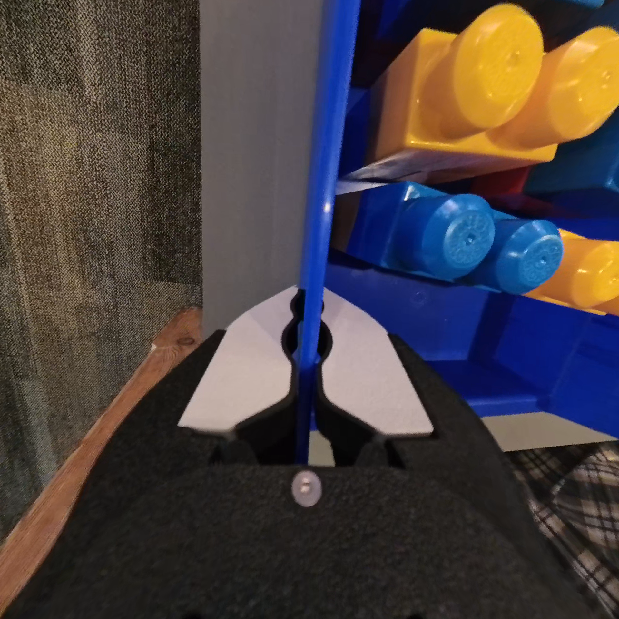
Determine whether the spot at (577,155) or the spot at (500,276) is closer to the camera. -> spot at (500,276)
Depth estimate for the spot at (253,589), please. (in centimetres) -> 3.8
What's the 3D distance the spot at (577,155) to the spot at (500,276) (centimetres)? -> 7.8
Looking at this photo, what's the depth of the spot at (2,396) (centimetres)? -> 88.0
